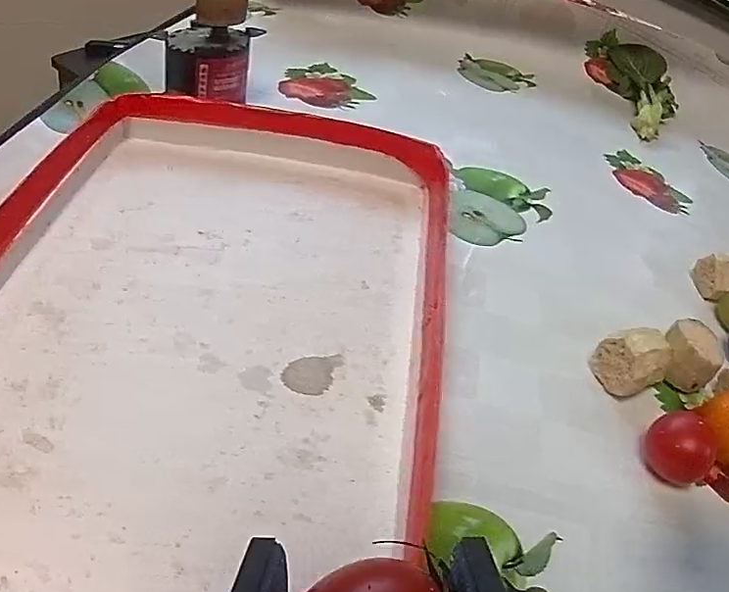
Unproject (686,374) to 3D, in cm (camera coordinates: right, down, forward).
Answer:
(15.9, 3.4, 26.7)

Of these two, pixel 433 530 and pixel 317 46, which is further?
pixel 317 46

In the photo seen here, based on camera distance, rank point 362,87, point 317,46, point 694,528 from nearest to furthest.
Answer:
1. point 694,528
2. point 362,87
3. point 317,46

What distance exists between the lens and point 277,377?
237 millimetres

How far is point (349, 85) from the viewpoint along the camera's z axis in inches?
18.51

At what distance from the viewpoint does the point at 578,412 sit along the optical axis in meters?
0.26

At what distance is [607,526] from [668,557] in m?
0.03

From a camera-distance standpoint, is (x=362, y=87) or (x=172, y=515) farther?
(x=362, y=87)

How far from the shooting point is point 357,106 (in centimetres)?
44.3

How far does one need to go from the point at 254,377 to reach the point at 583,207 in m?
0.27

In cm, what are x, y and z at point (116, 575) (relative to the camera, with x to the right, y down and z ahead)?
(-8.0, 8.6, 16.5)

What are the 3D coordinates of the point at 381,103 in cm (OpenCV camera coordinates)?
(1.3, -15.0, 45.3)

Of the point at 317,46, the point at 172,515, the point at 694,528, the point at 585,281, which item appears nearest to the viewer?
the point at 172,515

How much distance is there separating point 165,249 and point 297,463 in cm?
13.3

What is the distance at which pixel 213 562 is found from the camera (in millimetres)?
176

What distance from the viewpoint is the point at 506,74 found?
568 mm

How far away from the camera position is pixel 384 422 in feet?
0.76

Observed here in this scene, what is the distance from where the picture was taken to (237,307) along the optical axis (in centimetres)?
26.2

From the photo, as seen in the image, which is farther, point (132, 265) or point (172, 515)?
point (132, 265)

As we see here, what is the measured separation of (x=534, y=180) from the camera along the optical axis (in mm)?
405

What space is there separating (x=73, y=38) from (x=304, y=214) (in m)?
1.53

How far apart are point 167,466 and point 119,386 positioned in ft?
0.14

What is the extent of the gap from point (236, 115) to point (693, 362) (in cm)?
28.6
